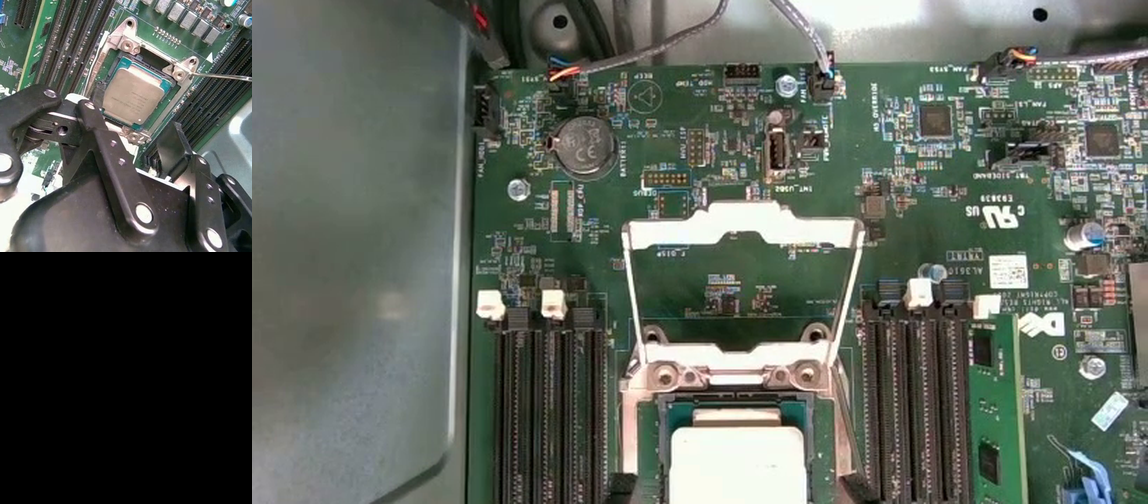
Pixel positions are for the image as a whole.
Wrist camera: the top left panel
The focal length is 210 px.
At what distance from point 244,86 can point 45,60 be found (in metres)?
0.159

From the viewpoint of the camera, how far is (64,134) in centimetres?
10.1

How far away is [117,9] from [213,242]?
0.469 feet

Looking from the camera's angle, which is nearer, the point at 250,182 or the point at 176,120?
the point at 250,182

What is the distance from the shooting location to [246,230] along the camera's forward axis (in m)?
0.094

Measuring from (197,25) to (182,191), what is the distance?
0.112 metres

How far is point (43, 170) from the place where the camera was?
0.231 metres

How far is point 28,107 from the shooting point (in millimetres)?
83

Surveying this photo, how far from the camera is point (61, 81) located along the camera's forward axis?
167mm

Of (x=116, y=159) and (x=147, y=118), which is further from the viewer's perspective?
(x=147, y=118)

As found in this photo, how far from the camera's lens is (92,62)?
0.527ft

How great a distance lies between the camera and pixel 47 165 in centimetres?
22.6

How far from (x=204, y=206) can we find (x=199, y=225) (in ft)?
0.039

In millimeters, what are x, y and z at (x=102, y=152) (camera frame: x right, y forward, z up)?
(-8, 77, -10)

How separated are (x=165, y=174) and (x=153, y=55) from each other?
89mm

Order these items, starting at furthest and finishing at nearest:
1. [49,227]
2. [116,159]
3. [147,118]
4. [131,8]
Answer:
[147,118] → [131,8] → [116,159] → [49,227]

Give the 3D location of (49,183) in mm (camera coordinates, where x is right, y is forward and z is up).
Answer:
(-86, 230, -64)

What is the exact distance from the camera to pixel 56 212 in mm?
54

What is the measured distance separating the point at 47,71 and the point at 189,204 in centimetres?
13.9

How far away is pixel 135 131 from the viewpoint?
193 millimetres

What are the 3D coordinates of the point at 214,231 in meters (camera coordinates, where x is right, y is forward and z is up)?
(0.030, 0.072, -0.036)

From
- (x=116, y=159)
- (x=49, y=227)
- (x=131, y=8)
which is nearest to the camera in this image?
(x=49, y=227)

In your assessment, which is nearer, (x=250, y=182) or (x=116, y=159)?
(x=116, y=159)
